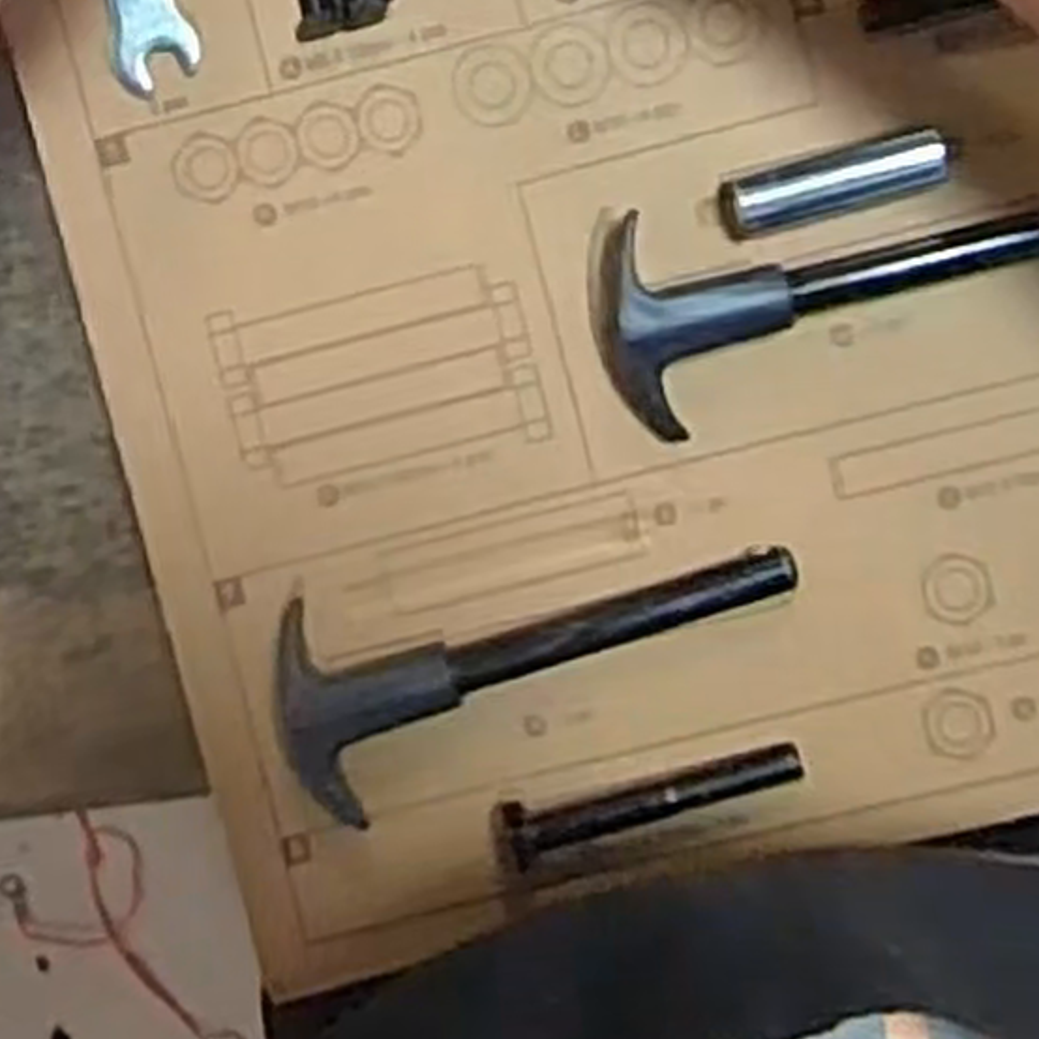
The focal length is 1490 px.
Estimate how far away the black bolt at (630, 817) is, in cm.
37.1
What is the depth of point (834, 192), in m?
0.357
